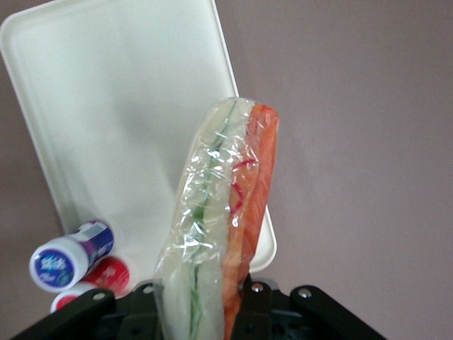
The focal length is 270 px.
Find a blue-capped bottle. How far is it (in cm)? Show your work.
Location: (62, 261)
Endpoints: (61, 237), (84, 275)
Span in pixels = √((84 - 61)² + (275 - 237)²) = 44 px
Physical span ≈ 4.9 cm
Distance from the camera = focal length × physical span / span in pixels = 270 × 4.9 / 44 = 30.1 cm
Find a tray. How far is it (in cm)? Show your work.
Location: (121, 99)
Endpoints: (40, 162), (237, 92)
Span in pixels = √((237 - 40)² + (162 - 92)²) = 209 px
Physical span ≈ 27.5 cm
Distance from the camera = focal length × physical span / span in pixels = 270 × 27.5 / 209 = 35.5 cm
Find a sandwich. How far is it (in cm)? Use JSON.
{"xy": [221, 212], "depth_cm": 12.0}
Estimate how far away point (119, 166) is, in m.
0.351
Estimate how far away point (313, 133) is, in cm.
33.1
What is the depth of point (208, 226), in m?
0.118
